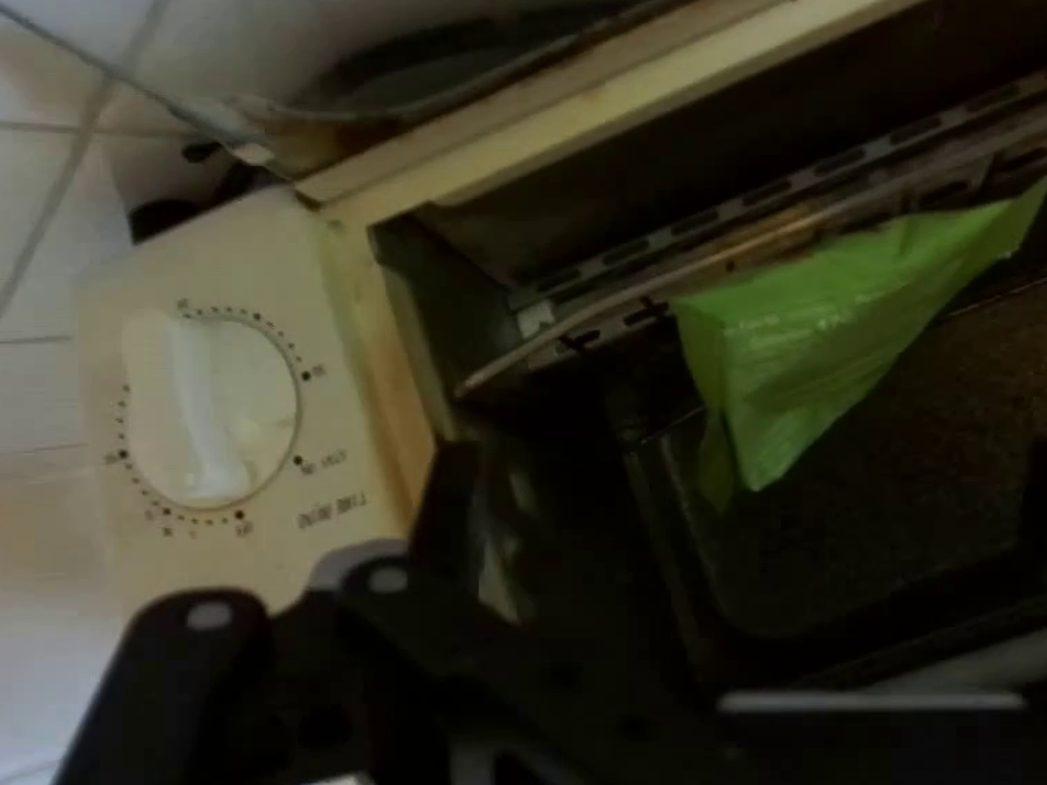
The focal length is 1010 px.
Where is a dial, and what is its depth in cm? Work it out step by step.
Position in the image: (210, 373)
Endpoints: (206, 318), (215, 508)
Span in pixels = √((215 − 206)² + (508 − 318)²) = 190 px
True span ≈ 3.8 cm
Distance = focal length × true span / span in pixels = 1010 × 3.8 / 190 = 20.2 cm
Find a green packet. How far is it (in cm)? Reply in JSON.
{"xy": [796, 332], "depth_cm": 21.7}
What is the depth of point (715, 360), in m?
0.220
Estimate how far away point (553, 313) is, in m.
0.288
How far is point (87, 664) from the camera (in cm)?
42.0
